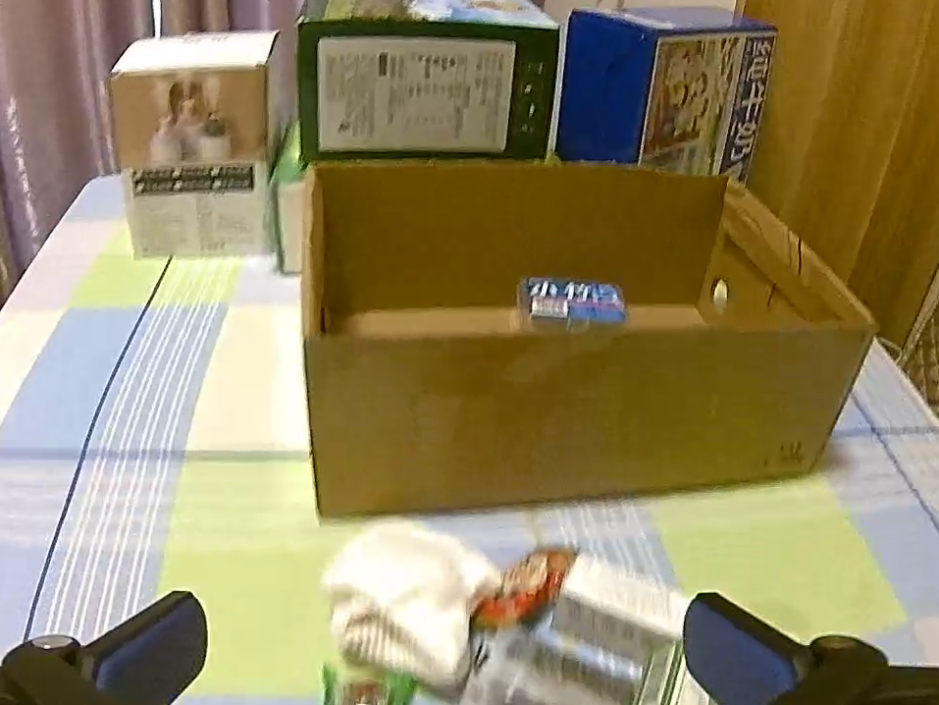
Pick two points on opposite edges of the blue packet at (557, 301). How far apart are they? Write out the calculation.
Real size ≈ 8.3 cm
Edges: (518, 298), (625, 307)
Apparent size = √((625 - 518)² + (307 - 298)²) = 107 px
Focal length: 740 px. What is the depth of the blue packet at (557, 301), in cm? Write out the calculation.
Depth = focal length × real size / apparent size = 740 × 8.3 / 107 = 57.4 cm
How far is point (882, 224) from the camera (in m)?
0.945
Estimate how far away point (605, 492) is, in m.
0.441
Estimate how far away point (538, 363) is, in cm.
36.2
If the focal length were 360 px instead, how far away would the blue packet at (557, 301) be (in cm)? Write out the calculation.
Depth = focal length × real size / apparent size = 360 × 8.3 / 107 = 27.9 cm
